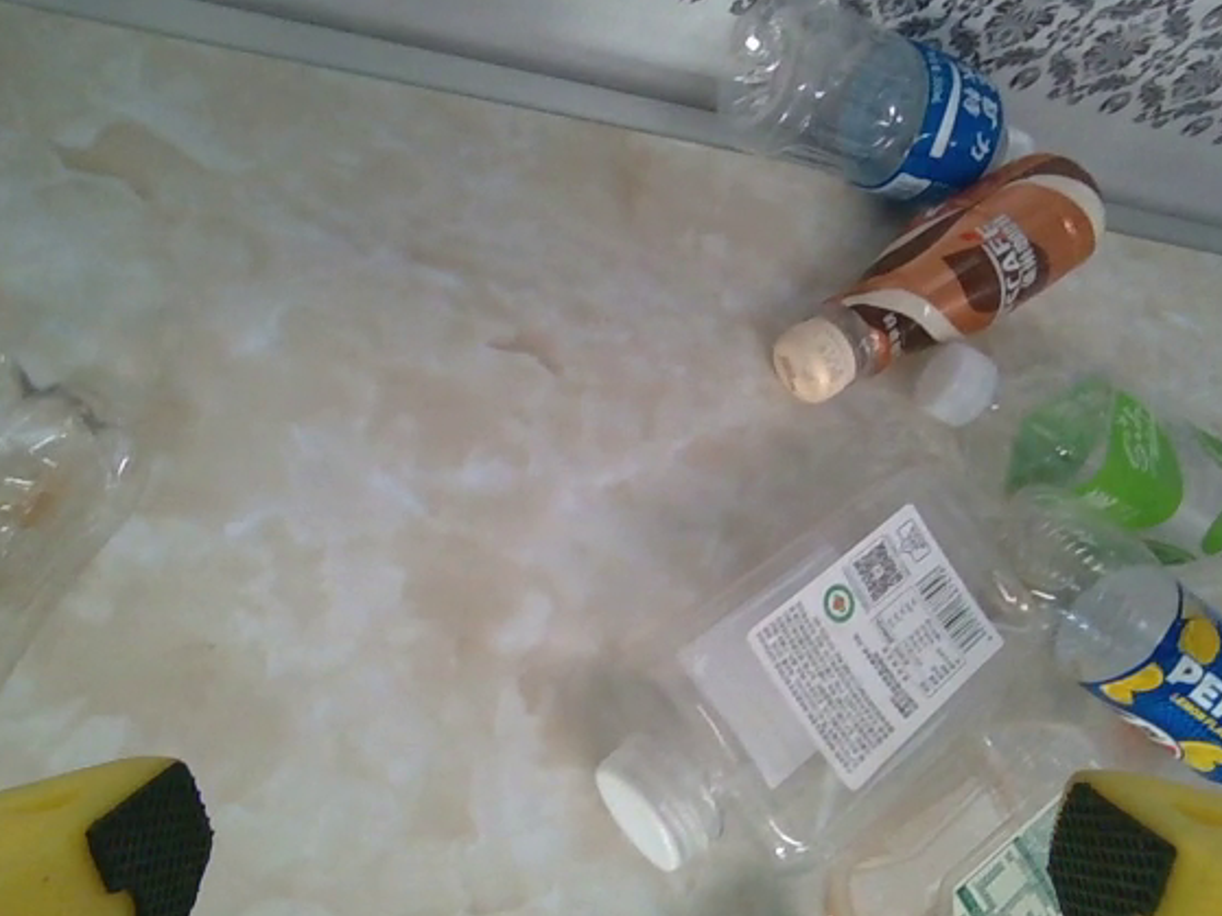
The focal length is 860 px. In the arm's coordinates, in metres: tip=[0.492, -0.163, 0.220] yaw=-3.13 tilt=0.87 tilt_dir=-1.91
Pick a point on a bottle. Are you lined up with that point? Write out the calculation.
Bottle: at (980, 252)
Where the gripper would land if lowered straight down: (386, 806)
Error right in the image ≈ 0.210 m
Error up in the image ≈ 0.216 m
Image right, in the arm's axes = (cos(yaw), sin(yaw)) = (cos(-3.13), sin(-3.13)) = (-1.000, -0.012)
Image up, in the arm's axes = (-sin(yaw), cos(yaw)) = (0.012, -1.000)
Move = error right × image right + error up × image up = 0.210 × (-1.000, -0.012) + 0.216 × (0.012, -1.000) = (-0.207, -0.219) m
Target = tip + move = (0.492, -0.163) + (-0.207, -0.219) = (0.285, -0.382) m
Length of the move = √((-0.207)² + (-0.219)²) = 0.301 m
Lined up (within 0.02 m)? 0.301 ≥ 0.02, so no
